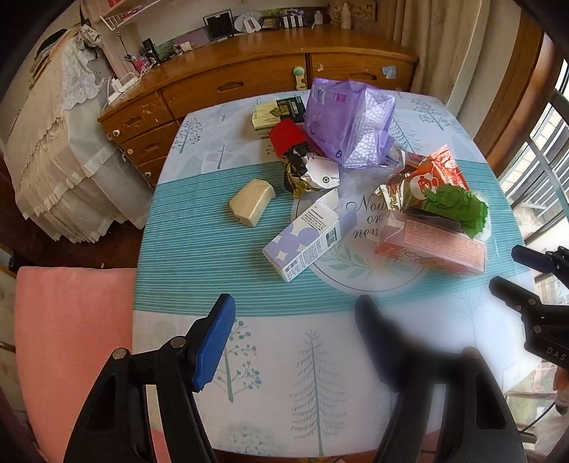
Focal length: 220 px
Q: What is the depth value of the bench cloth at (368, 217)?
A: 29.2 cm
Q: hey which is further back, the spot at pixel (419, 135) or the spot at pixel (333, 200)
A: The spot at pixel (419, 135)
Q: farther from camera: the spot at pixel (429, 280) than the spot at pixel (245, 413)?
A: Yes
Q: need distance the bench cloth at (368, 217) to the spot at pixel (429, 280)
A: 12.3 cm
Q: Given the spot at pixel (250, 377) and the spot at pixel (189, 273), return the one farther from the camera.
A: The spot at pixel (189, 273)
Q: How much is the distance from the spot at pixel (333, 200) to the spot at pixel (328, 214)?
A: 3.6 cm
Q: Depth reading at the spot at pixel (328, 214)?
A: 26.3 cm
